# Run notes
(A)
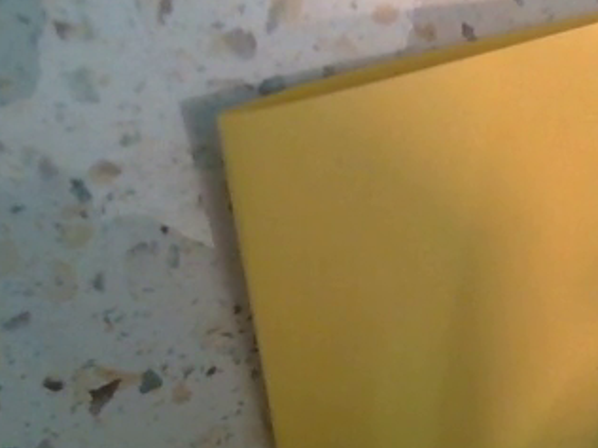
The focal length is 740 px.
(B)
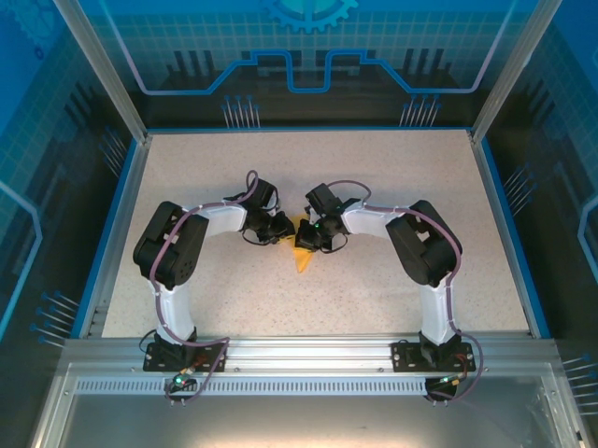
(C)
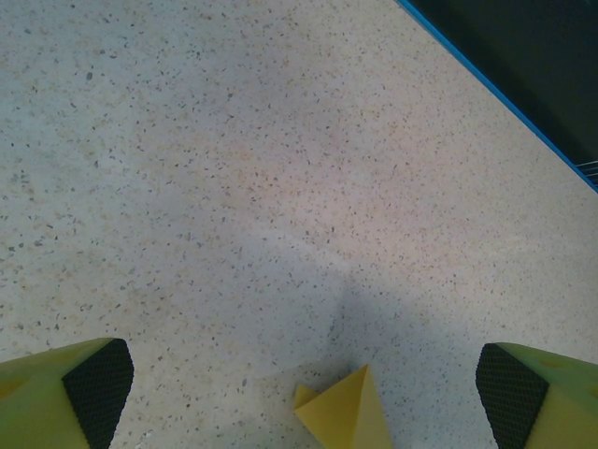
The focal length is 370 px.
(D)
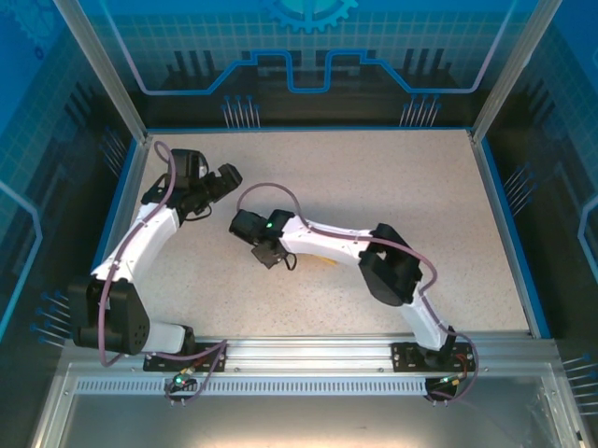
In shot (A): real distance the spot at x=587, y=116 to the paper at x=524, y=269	19 millimeters
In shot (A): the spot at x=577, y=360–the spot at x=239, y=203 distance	56 millimeters
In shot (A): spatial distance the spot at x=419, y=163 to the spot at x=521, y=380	36 millimeters
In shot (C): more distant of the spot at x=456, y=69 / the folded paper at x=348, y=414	The spot at x=456, y=69
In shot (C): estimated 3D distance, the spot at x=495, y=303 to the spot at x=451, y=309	84 millimeters
